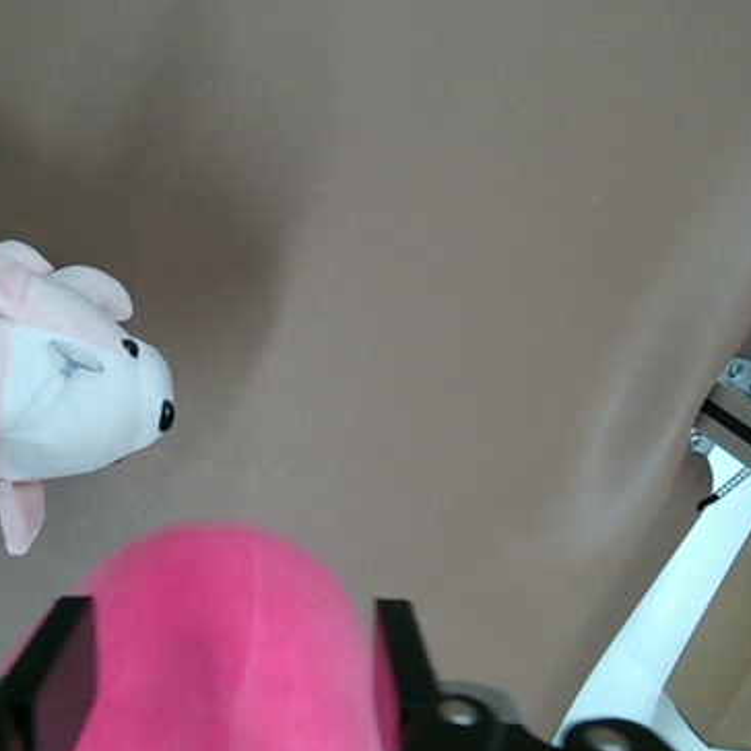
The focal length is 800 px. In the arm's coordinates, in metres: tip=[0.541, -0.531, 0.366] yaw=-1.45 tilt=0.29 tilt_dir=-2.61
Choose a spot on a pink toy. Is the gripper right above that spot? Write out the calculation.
Pink toy: pixel (230, 741)
Spot straight below the gripper: (224, 558)
Offset right in the picture ≈ -0.002 m
Offset up in the picture ≈ -0.023 m
Picture right, in the arm's axes = (cos(yaw), sin(yaw)) = (cos(-1.45), sin(-1.45)) = (0.121, -0.993)
Picture up, in the arm's axes = (-sin(yaw), cos(yaw)) = (0.993, 0.121)
Move = offset right × picture right + offset up × picture up = -0.002 × (0.121, -0.993) + (-0.023) × (0.993, 0.121) = (-0.023, -0.001) m
Target = tip + move = (0.541, -0.531) + (-0.023, -0.001) = (0.518, -0.532) m
Distance to move = √((-0.023)² + (-0.001)²) = 0.023 m
Lined up (within 0.02 m)? 0.023 ≥ 0.02, so no
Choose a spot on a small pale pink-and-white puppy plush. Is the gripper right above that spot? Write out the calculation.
Small pale pink-and-white puppy plush: pixel (42, 386)
Spot straight below the gripper: (224, 558)
Offset right in the picture ≈ -0.071 m
Offset up in the picture ≈ -0.009 m, ignoring height (the point only appears above the landing spot because of the viewpoint)
Picture right, in the arm's axes = (cos(yaw), sin(yaw)) = (cos(-1.45), sin(-1.45)) = (0.121, -0.993)
Picture up, in the arm's axes = (-sin(yaw), cos(yaw)) = (0.993, 0.121)
Move = offset right × picture right + offset up × picture up = -0.071 × (0.121, -0.993) + (-0.009) × (0.993, 0.121) = (-0.018, 0.069) m
Target = tip + move = (0.541, -0.531) + (-0.018, 0.069) = (0.523, -0.462) m
Distance to move = √((-0.018)² + 0.069²) = 0.071 m
Lined up (within 0.02 m)? 0.071 ≥ 0.02, so no
